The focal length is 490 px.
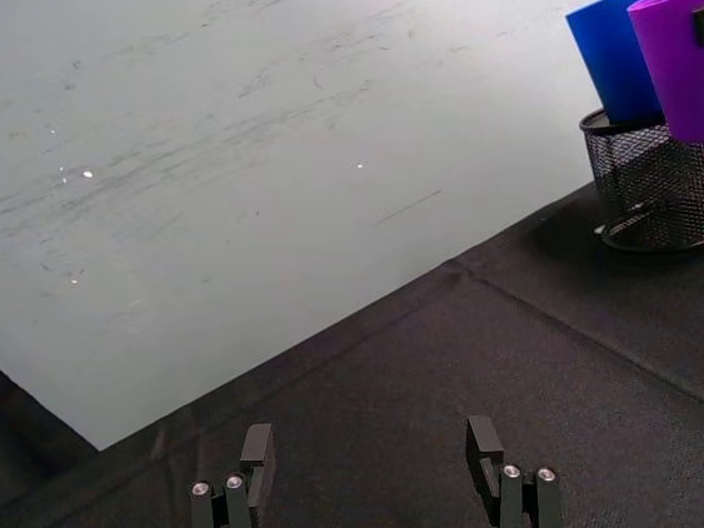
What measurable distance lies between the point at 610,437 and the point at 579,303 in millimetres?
115

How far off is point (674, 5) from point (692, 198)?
120 millimetres

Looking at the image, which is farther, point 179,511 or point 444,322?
point 444,322

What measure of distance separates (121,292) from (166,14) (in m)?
0.348

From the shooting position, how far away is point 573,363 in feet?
0.998

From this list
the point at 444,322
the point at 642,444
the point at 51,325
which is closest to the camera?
the point at 642,444

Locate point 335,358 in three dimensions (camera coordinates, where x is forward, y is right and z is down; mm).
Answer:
(400, -13, 76)

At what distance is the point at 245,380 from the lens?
1.370 ft

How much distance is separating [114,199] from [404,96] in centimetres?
40.1

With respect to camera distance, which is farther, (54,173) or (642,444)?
(54,173)

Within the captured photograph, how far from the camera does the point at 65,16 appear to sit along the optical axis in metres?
0.522

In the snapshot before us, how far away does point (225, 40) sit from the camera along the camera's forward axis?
578mm

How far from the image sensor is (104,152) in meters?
0.581

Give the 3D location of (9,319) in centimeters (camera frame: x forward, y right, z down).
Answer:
(61.3, -42.8, 7.0)

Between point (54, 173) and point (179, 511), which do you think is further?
point (54, 173)

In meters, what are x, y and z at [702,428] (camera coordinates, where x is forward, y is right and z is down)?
(0.240, 0.169, 0.079)

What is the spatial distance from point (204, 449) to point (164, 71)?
43.2 centimetres

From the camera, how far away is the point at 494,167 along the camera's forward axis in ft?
2.466

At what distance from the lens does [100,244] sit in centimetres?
61.6

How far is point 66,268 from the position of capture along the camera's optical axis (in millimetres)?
613

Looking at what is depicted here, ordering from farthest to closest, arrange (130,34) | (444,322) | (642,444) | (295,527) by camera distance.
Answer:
(130,34), (444,322), (295,527), (642,444)

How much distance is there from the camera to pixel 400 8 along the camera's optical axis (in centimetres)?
62.6

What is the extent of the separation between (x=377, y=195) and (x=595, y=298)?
1.330 ft
